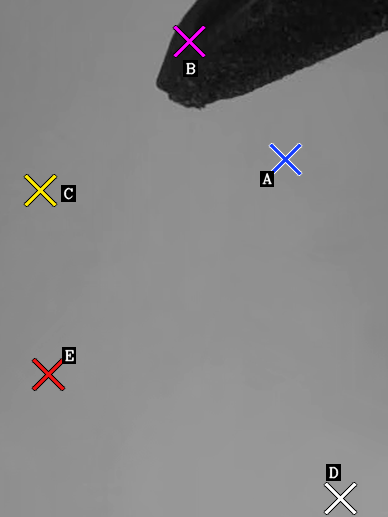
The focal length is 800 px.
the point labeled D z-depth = 24.8 cm
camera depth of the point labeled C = 42.3 cm
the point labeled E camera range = 38.5 cm
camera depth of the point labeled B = 11.7 cm
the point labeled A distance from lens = 30.2 cm
